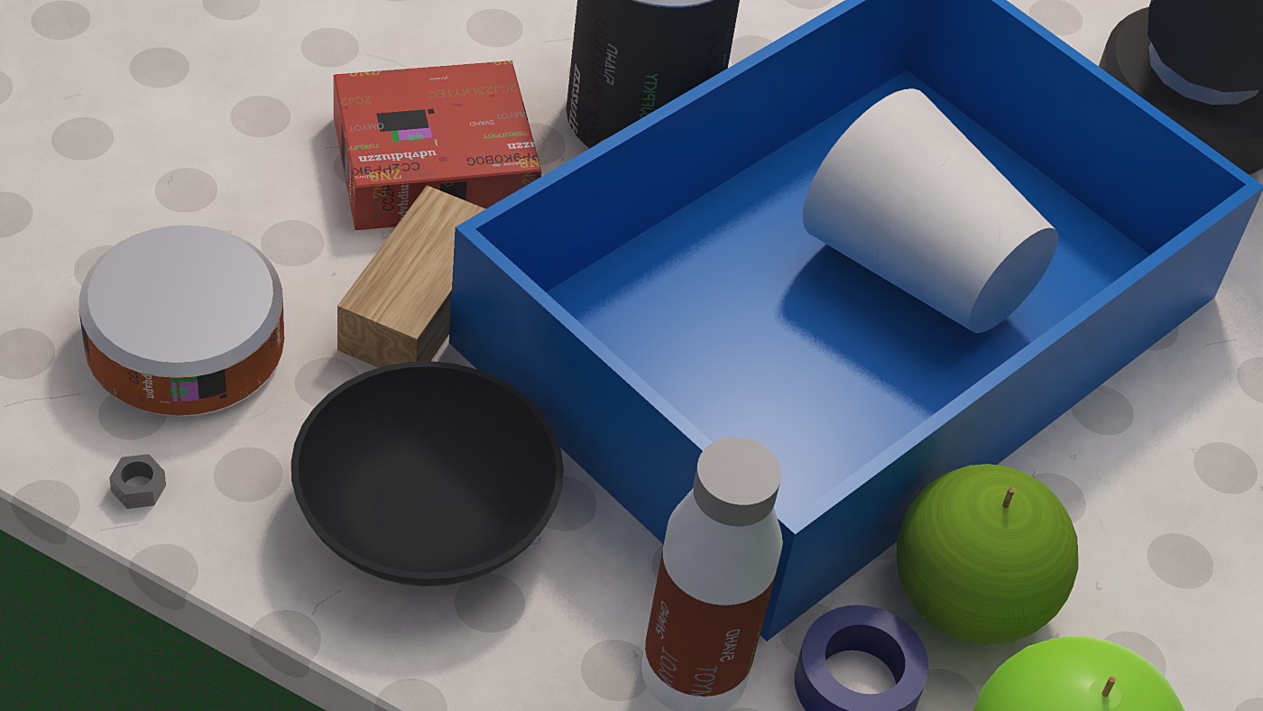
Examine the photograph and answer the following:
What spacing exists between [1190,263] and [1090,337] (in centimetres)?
7.1

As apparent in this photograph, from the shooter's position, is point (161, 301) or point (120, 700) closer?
point (161, 301)

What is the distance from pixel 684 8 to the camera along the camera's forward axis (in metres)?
0.991

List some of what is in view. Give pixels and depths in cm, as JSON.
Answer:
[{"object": "cup", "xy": [929, 213], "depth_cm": 97.3}, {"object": "block", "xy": [406, 287], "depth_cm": 97.0}]

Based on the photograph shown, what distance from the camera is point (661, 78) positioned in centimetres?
102.2

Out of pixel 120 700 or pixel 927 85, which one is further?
pixel 120 700

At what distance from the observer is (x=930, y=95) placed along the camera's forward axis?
112.0 cm

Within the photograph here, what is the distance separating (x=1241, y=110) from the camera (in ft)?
3.568

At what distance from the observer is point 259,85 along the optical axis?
1.083 metres

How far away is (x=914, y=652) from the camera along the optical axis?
888mm

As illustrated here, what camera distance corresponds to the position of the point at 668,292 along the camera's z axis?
1019mm

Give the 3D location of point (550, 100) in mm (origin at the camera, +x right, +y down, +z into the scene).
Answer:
(-39, -124, 1096)

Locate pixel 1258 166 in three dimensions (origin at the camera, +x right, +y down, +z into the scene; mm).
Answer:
(308, -93, 1103)

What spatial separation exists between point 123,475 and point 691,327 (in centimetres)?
25.8

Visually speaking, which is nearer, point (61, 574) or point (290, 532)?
point (290, 532)

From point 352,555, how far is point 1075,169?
41.3 cm

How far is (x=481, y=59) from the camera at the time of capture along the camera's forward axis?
1110 millimetres

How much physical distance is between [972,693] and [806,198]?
237mm
